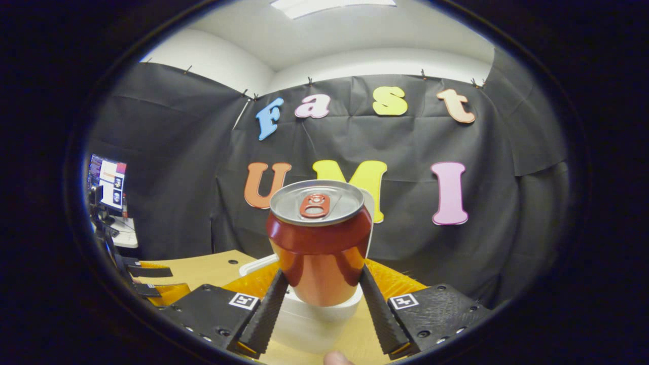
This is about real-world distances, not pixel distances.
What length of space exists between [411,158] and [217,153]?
125.8 cm

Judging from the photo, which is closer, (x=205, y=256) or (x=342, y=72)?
(x=205, y=256)

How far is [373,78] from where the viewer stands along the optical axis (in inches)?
29.76

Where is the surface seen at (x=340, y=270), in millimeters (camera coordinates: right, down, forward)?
(9, 59, 89)

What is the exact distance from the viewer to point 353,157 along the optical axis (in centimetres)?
73.9

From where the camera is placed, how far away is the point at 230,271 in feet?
1.82

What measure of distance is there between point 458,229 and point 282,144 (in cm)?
103.5

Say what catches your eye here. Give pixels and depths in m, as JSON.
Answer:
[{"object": "pop can", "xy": [319, 238], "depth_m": 0.079}]

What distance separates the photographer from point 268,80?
1.57m

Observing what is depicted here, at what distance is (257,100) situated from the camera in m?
1.11

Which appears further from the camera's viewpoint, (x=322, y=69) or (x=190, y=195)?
(x=322, y=69)

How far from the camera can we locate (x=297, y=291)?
11.1 centimetres

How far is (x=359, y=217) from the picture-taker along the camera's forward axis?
0.09m

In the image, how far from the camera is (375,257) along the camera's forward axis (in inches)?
23.59

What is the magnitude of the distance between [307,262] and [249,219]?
0.92 m

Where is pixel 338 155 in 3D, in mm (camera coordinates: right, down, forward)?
(57, -180, 771)

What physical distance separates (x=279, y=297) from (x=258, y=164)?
95.7 cm

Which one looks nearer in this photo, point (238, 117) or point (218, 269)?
point (218, 269)
